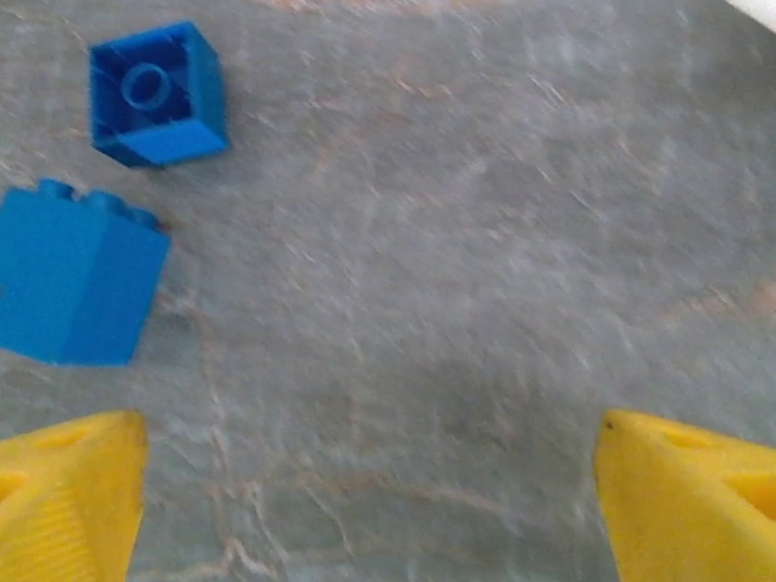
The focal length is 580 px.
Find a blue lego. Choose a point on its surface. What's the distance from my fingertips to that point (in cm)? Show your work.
Where the fingertips would meet: at (371, 438), depth ≈ 9.3 cm
Blue lego: at (60, 292), depth ≈ 13.9 cm
Ahead = object depth - fingertip depth = 13.9 - 9.3 = 4.6 cm
Right of the fingertips ≈ -7.5 cm
Down from the fingertips ≈ -1.8 cm
Distance = √(ahead² + right² + down²) = √(4.6² + (-7.5)² + (-1.8)²) = 9.0 cm
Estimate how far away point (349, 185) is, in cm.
16.6
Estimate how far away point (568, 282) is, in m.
0.150
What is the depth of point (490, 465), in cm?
14.3
